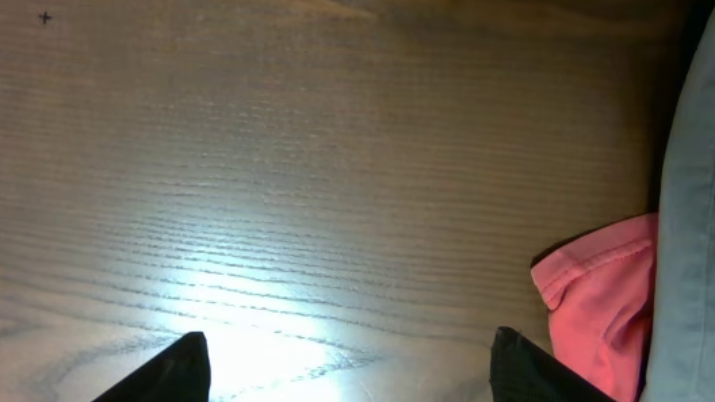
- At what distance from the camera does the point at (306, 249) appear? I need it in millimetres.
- roughly 237 millimetres
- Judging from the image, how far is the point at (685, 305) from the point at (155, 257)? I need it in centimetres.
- roughly 26.9 centimetres
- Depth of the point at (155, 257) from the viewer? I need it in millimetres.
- roughly 233 millimetres
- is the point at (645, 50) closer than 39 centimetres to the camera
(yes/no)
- yes
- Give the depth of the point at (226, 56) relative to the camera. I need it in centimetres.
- roughly 21.7 centimetres
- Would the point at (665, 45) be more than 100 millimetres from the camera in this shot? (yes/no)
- yes
